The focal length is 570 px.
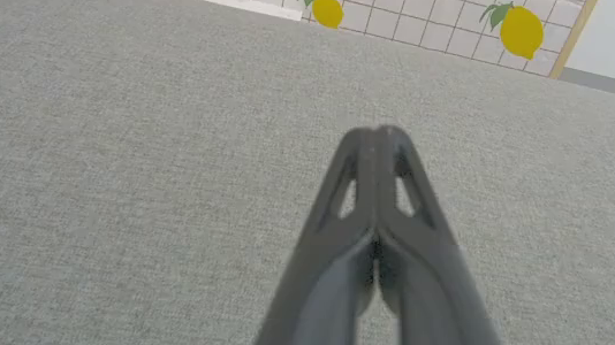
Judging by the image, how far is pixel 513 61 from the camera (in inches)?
37.17

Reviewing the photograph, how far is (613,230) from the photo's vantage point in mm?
287

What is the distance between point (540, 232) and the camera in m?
0.27

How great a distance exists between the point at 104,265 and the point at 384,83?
213mm

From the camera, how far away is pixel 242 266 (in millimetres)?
229

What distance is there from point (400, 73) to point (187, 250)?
21.6 cm

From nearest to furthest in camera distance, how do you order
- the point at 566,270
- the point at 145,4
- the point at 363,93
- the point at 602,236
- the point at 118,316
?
the point at 118,316 < the point at 566,270 < the point at 602,236 < the point at 363,93 < the point at 145,4

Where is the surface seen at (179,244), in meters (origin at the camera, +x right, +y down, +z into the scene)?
(-0.050, 0.027, 0.232)

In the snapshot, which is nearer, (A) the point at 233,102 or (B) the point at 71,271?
(B) the point at 71,271

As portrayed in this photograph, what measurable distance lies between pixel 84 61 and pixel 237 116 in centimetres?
9.3

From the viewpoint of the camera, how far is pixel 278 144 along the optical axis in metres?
0.29

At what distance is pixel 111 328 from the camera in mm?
202

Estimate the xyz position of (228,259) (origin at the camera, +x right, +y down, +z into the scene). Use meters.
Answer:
(-0.031, 0.033, 0.230)

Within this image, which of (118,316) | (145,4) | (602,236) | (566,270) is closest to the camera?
(118,316)

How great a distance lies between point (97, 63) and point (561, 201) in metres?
0.27

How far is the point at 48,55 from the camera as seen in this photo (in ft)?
1.03

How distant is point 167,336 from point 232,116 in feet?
0.42

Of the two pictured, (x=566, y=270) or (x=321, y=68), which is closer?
(x=566, y=270)

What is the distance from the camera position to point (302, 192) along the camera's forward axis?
26.7 cm

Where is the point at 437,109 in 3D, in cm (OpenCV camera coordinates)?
(8.2, -4.0, 35.0)

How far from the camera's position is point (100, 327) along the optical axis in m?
0.20

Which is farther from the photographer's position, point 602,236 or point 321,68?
point 321,68

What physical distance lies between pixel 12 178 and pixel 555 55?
0.92m
